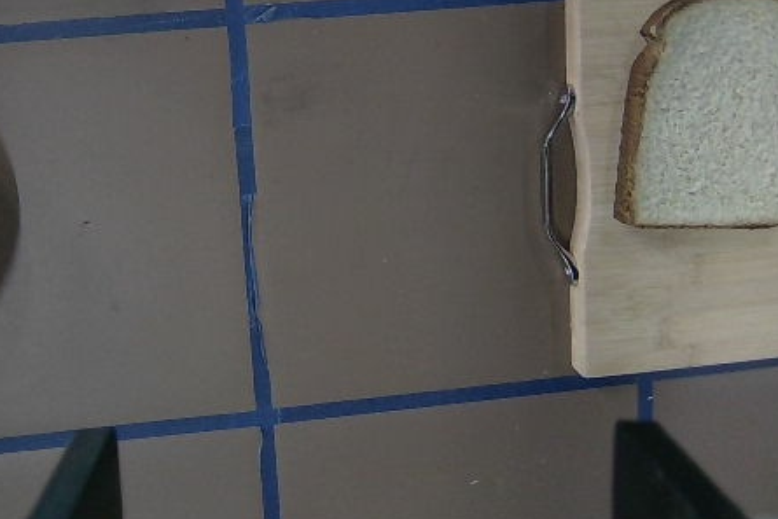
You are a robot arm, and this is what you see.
gripper to the bread at pixel (719, 102): go left or go right? -> right
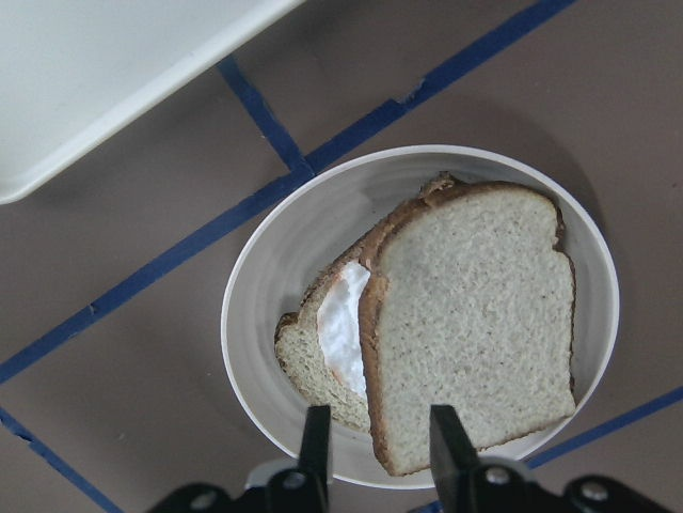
gripper to the bread at pixel (465, 307): go left or go right? -> right
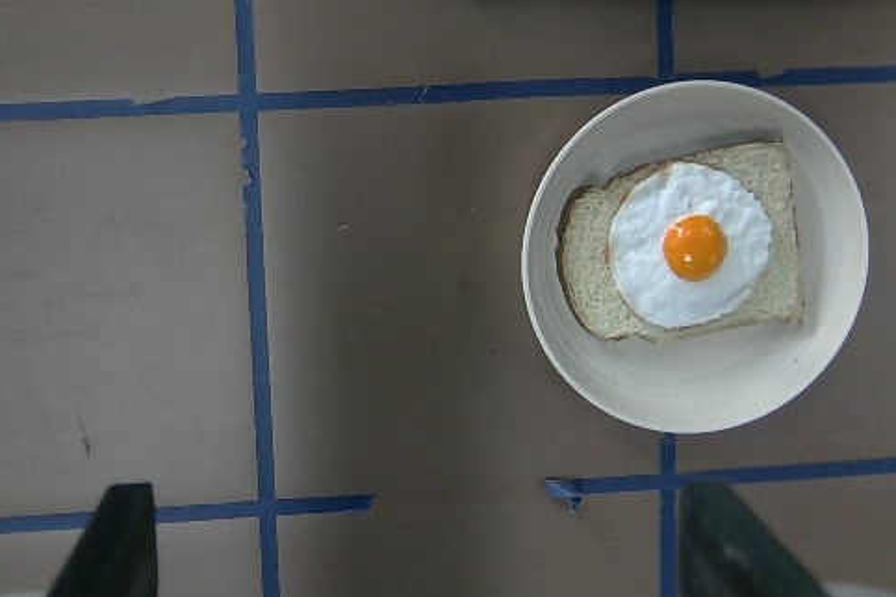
gripper to the plate at pixel (711, 382): go left or go right? -> right
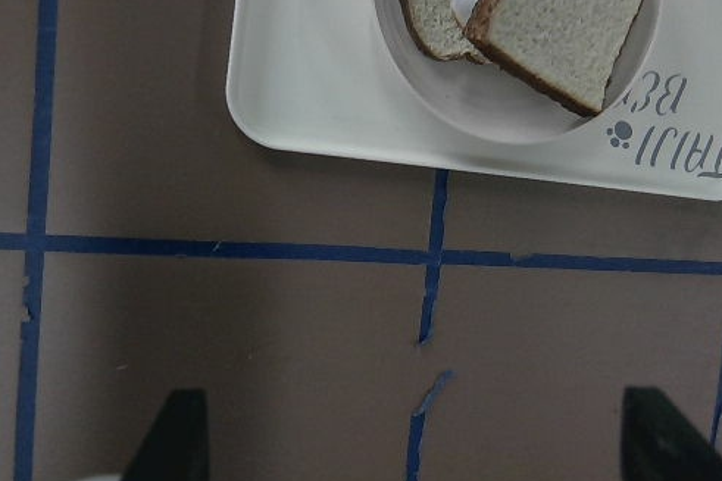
gripper to the bread at pixel (555, 11): go left or go right? -> right
